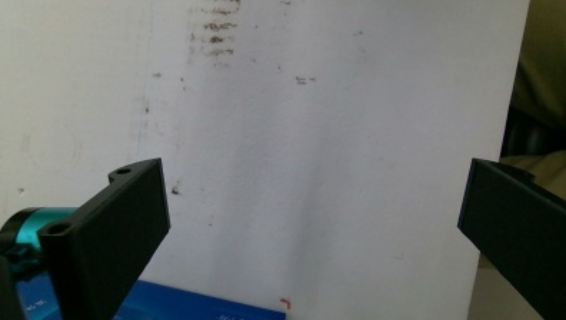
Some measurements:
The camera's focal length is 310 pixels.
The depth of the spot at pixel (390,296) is 25 centimetres.
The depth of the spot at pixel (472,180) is 9 centimetres.
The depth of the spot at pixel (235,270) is 27 centimetres.
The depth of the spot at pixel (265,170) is 26 centimetres.
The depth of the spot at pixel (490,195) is 9 centimetres.
